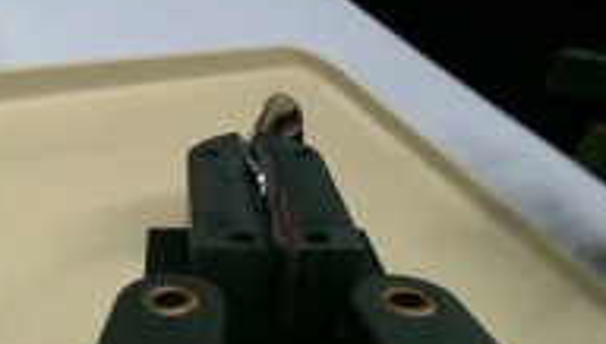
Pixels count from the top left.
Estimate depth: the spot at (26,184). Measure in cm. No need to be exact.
24
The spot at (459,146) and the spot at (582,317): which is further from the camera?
spot at (459,146)
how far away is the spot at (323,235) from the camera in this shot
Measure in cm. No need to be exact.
8
